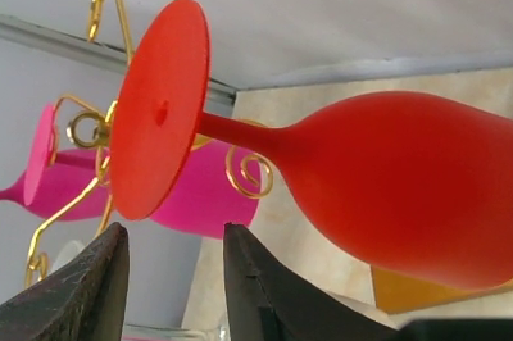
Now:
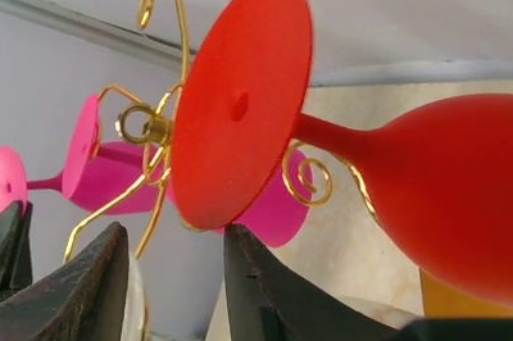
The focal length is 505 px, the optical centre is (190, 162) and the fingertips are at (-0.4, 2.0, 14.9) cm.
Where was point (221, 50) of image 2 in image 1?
[146, 64]
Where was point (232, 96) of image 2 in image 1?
[156, 104]
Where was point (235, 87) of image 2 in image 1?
[158, 96]
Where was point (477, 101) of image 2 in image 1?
[374, 99]
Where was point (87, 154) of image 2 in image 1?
[45, 162]
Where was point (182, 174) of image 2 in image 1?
[118, 177]
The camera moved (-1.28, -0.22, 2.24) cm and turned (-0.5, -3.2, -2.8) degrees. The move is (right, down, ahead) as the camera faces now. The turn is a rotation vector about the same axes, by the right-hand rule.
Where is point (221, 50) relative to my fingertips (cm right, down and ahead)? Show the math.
Match in image 1: (146, 64)
Lens distortion: small
With the camera's turn undone = (146, 64) rotated by (0.5, 3.2, 2.8) degrees = (179, 58)
Shift in x = 179 − 221 = -42 px
Pixels from centre = 179 − 190 = -11 px
Depth = (focal length × move right − pixels from centre × move ahead) ÷ shift = (505 × (-1.28) − (-11) × 2.24) ÷ (-42) = (-646.4 − (-24.64)) ÷ (-42) = -621.76 ÷ (-42) = 14.8 cm
Right of the camera = (x − centre x) × depth ÷ focal length = (221 − 190) × 14.8 ÷ 505 = 0.9 cm
Down from the camera = (y − centre y) × depth ÷ focal length = (50 − 162) × 14.8 ÷ 505 = -3.3 cm
Offset = (right, down, depth) − fingertips = (0.9, -3.3, 14.8) − (-0.4, 2.0, 14.9) = (1.3, -5.3, -0.1) cm
Between the fingers? no
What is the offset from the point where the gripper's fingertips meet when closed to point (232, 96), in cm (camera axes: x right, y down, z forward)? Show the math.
Match in image 1: (156, 104)
Lens distortion: small
With the camera's turn undone = (156, 104) rotated by (0.5, 3.2, 2.8) degrees = (187, 99)
Shift in x = 187 − 232 = -45 px
Pixels from centre = 187 − 190 = -3 px
Depth = (focal length × move right − pixels from centre × move ahead) ÷ shift = (505 × (-1.28) − (-3) × 2.24) ÷ (-45) = (-646.4 − (-6.72)) ÷ (-45) = -639.68 ÷ (-45) = 14.2 cm
Right of the camera = (x − centre x) × depth ÷ focal length = (232 − 190) × 14.2 ÷ 505 = 1.2 cm
Down from the camera = (y − centre y) × depth ÷ focal length = (96 − 162) × 14.2 ÷ 505 = -1.9 cm
Offset = (right, down, depth) − fingertips = (1.2, -1.9, 14.2) − (-0.4, 2.0, 14.9) = (1.6, -3.9, -0.7) cm
Between the fingers? no
